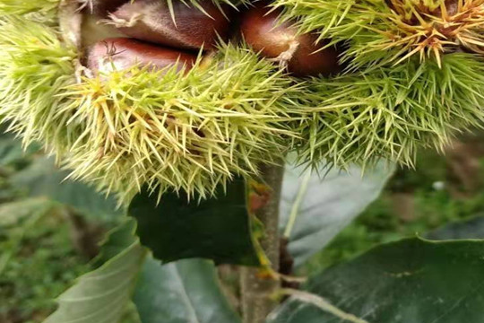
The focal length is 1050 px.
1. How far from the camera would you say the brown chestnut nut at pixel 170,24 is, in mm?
Looks like 231 mm.
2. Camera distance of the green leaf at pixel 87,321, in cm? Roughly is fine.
It's roughly 32 cm from the lens.
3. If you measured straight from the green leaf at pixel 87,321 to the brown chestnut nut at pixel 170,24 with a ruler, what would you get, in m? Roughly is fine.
My estimate is 0.13 m.
